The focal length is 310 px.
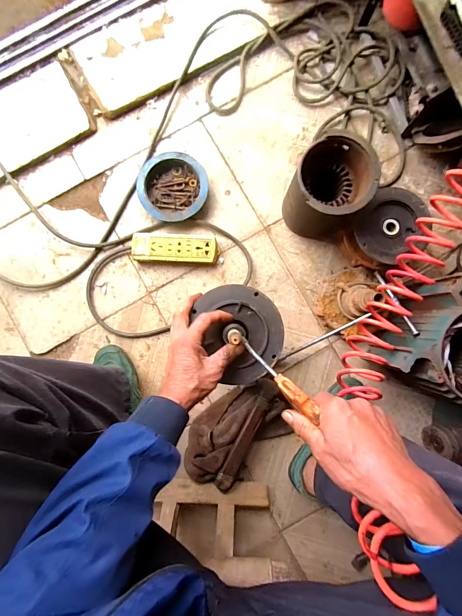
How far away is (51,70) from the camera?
29.60 inches

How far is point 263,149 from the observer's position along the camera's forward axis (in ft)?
2.474

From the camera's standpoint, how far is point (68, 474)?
31.4cm

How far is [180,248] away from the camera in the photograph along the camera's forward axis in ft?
2.326

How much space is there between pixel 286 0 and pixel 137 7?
35.6cm

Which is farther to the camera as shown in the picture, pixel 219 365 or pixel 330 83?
pixel 330 83

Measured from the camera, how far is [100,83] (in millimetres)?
748

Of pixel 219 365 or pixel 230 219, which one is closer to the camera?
pixel 219 365

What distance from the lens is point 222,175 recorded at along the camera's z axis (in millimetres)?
746

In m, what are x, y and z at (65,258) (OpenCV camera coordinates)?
(-0.389, -0.117, 0.742)

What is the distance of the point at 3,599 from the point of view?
0.244m

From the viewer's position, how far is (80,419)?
407mm

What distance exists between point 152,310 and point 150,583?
56.5cm

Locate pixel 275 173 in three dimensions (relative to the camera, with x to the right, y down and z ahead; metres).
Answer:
(0.106, -0.320, 0.750)

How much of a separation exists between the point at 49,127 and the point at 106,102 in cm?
14.6

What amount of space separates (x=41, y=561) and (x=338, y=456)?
27.4 cm

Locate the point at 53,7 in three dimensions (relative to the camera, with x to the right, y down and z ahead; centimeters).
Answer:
(-42.7, -72.2, 75.6)

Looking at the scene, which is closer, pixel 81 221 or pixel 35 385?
pixel 35 385

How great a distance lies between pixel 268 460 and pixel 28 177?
0.871 metres

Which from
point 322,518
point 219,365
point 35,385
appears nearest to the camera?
point 35,385

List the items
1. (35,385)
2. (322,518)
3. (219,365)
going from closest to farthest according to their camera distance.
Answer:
(35,385), (219,365), (322,518)

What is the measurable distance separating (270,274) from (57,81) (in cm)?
68.7

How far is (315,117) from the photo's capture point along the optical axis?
0.754 metres
